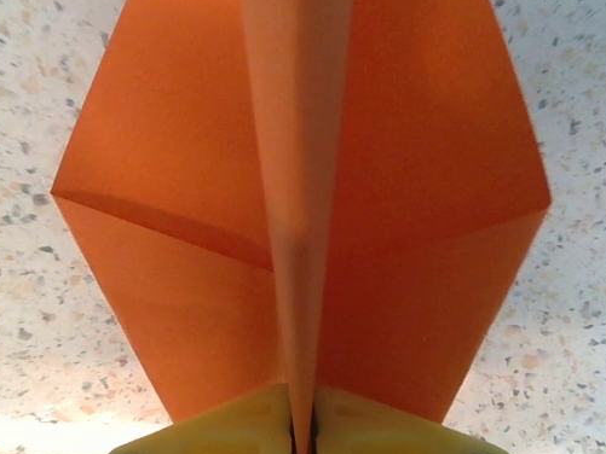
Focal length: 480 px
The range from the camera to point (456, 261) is nine centimetres.
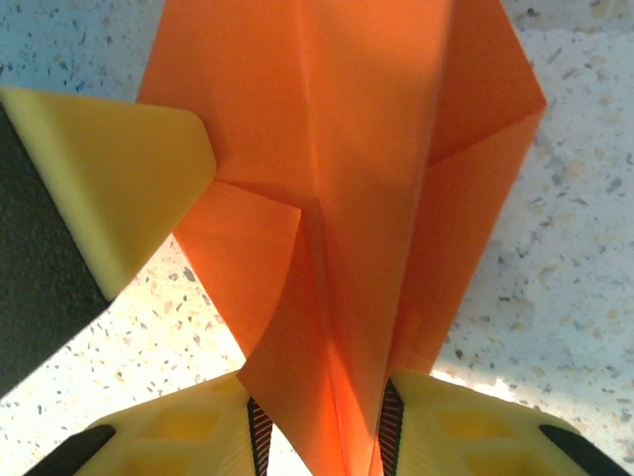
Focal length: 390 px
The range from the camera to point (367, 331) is nine centimetres.
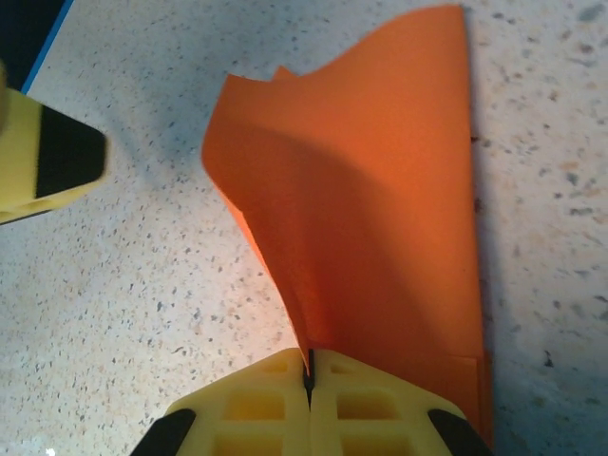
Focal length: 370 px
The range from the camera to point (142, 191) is twenty centimetres.
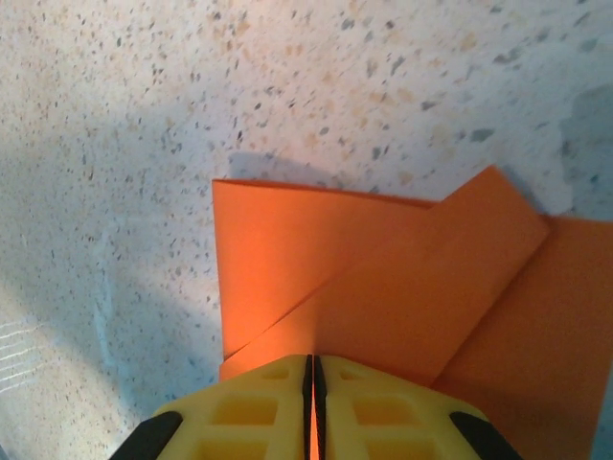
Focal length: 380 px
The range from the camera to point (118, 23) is fourteen centimetres.
